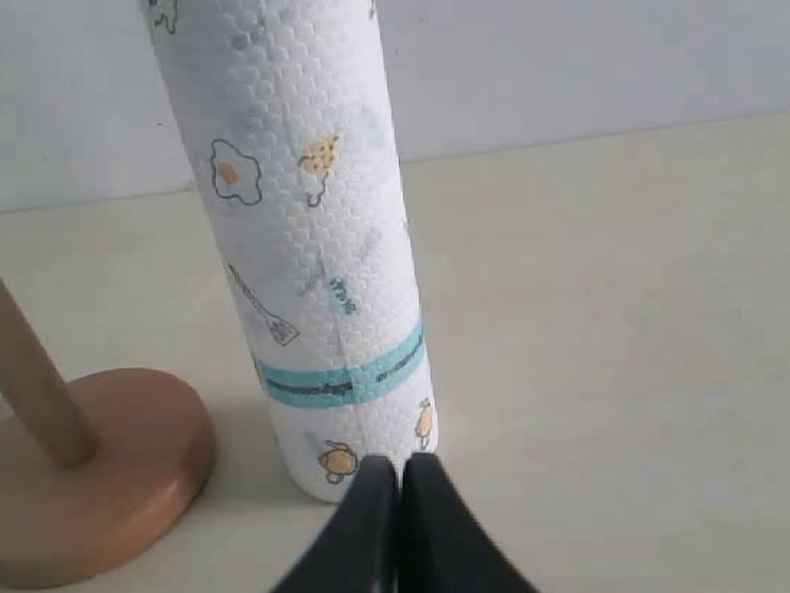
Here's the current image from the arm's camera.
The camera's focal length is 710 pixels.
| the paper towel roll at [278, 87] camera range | 23.6cm |
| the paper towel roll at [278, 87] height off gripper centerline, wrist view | up by 6.0cm |
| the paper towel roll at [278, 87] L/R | left |
